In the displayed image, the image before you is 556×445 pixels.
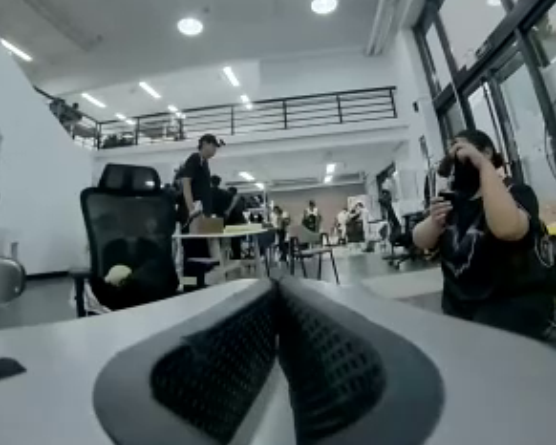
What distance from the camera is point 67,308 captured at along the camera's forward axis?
2.61 metres

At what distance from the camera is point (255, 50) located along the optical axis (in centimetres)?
612.6

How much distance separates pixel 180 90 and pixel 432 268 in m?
7.19

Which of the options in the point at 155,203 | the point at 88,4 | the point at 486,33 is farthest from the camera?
the point at 88,4

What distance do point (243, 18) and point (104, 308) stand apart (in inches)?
275.05

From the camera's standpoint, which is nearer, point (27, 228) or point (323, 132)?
point (27, 228)

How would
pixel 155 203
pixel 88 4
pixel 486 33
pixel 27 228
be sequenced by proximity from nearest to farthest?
pixel 155 203
pixel 486 33
pixel 27 228
pixel 88 4

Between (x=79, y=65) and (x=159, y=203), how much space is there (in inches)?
319.07

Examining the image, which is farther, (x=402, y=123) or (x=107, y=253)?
(x=402, y=123)

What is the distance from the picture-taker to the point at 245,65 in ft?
22.12

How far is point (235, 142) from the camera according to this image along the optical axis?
6368 millimetres

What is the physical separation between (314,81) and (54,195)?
5901 mm

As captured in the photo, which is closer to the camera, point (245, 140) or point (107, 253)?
point (107, 253)

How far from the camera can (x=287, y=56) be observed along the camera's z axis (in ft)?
20.35

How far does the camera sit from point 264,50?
6108 millimetres

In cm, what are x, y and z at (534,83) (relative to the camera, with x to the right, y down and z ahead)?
(279.7, -130.3, 225.3)

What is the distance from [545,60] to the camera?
80.96 inches

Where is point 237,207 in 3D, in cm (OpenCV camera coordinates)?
(-76.0, -27.3, 553.7)

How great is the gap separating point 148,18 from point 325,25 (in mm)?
4372

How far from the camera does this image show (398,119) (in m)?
5.90

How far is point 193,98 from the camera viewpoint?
7.11 m

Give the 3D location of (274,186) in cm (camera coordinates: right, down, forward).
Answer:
(-10.4, -97.1, 791.9)

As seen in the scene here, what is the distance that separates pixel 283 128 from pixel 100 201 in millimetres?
5406
